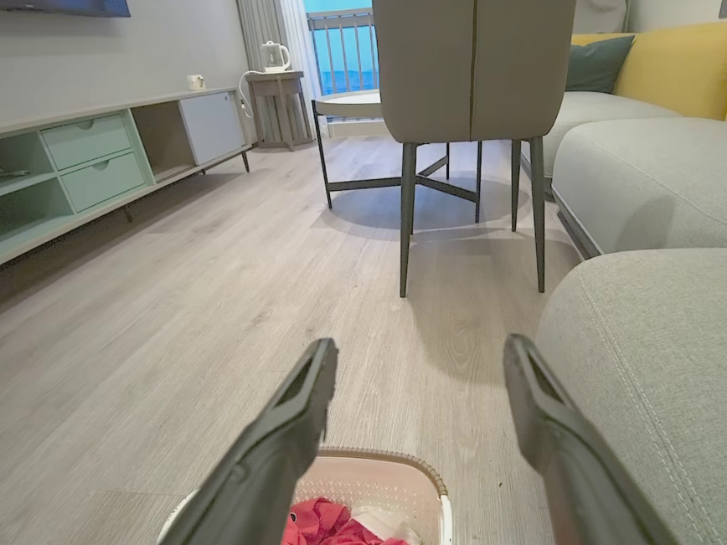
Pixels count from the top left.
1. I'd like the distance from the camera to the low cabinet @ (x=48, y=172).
Relative to the camera, the low cabinet @ (x=48, y=172) sits at a depth of 1.55m.
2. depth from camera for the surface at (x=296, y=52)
From the lens, the surface at (x=296, y=52) is about 3.57m away.
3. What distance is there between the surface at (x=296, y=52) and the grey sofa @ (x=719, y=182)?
The actual distance between the surface at (x=296, y=52) and the grey sofa @ (x=719, y=182) is close to 3.56m.
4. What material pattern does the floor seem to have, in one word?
Woodgrain
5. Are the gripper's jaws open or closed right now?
The gripper is open, with a wide gap between its two fingers.
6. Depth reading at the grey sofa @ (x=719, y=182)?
The range from the camera to the grey sofa @ (x=719, y=182) is 0.68m.
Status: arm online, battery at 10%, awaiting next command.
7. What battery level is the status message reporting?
10%
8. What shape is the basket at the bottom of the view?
Rectangular with rounded corners
